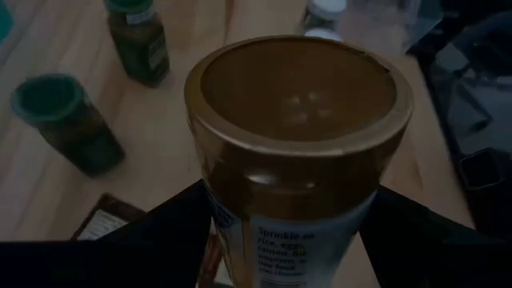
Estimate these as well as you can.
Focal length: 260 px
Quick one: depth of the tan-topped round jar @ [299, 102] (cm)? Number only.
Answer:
9.6
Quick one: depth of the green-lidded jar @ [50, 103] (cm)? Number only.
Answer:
18.8
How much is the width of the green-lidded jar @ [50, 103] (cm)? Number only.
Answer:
4.5
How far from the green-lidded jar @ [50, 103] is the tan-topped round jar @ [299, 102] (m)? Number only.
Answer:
0.192
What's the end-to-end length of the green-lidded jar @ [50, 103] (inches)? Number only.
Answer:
4.2
